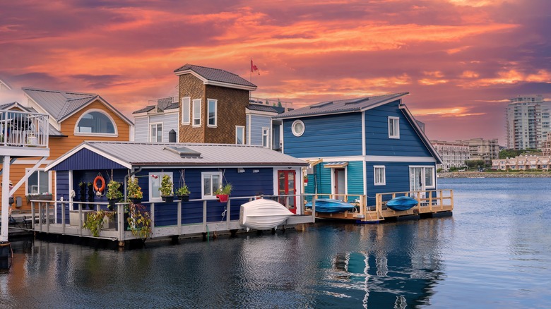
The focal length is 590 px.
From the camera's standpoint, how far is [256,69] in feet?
200

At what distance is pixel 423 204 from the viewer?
41219mm

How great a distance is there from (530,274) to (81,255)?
15502 millimetres

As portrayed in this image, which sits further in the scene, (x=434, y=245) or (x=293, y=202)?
(x=293, y=202)

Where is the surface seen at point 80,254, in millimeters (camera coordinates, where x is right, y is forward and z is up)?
(-7345, 22016, -3759)

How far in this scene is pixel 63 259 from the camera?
20.8m

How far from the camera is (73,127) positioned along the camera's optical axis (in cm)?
3712

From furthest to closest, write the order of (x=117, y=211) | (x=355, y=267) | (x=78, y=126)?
1. (x=78, y=126)
2. (x=117, y=211)
3. (x=355, y=267)

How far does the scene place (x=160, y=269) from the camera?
18.4 meters

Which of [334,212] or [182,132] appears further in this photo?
[182,132]

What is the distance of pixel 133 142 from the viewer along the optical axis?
29.0m

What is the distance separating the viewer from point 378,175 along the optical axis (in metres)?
37.9

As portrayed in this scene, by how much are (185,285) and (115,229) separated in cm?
880

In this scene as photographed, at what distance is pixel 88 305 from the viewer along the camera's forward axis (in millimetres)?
13656

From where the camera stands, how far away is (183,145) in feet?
102

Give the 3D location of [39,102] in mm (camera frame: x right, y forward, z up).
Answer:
(-15192, 37750, 3348)

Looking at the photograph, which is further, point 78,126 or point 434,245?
point 78,126

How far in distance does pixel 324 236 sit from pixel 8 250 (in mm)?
13921

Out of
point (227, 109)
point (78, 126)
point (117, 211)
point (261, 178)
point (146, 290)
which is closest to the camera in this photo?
point (146, 290)

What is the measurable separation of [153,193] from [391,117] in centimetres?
1965

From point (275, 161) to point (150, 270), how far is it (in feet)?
43.9

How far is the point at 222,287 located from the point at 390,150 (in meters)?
25.4

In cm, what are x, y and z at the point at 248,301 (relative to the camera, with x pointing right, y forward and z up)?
(-65, 1403, -353)
